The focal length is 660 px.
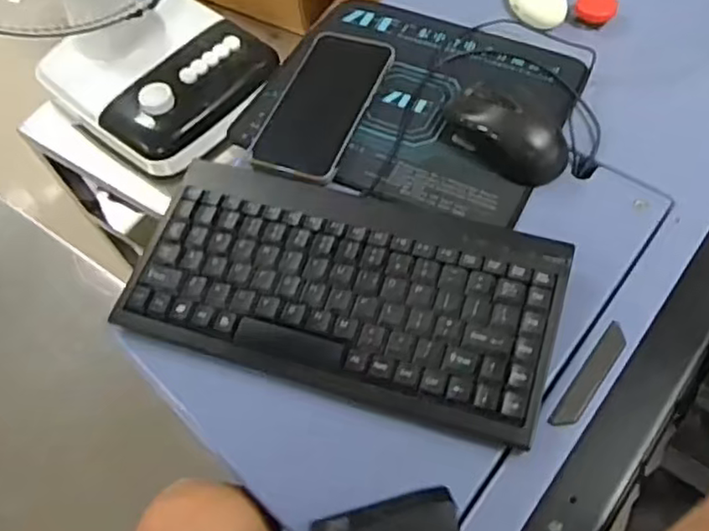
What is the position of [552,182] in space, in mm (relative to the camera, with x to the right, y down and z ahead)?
(155, -65, 516)

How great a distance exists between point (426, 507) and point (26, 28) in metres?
0.771

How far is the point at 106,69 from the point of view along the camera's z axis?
0.996 metres

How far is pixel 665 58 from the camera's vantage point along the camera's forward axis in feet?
1.978

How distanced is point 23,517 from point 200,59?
0.627 m

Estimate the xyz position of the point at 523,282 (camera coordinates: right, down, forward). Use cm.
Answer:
(11.3, 1.1, 44.2)

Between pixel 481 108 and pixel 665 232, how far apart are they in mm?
169

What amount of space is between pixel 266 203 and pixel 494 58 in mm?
254

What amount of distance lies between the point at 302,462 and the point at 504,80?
0.348 m

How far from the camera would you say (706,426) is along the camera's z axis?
42.0cm

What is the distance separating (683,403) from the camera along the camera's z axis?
0.424 metres

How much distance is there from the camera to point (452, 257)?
1.498 ft

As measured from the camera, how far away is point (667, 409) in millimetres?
421

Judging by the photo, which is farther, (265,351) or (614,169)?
(614,169)

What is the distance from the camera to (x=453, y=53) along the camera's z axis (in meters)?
0.598

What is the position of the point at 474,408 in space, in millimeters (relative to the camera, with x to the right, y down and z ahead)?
(74, 88, 406)

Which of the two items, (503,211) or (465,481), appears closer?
(465,481)

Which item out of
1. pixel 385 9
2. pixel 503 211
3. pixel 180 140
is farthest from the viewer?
pixel 180 140

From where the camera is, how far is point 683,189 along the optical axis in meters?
0.507

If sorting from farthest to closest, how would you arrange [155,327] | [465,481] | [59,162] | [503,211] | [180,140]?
[59,162]
[180,140]
[503,211]
[155,327]
[465,481]

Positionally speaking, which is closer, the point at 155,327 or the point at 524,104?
the point at 155,327

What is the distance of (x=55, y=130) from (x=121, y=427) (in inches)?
21.03

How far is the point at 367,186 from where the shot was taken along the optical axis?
1.715 ft
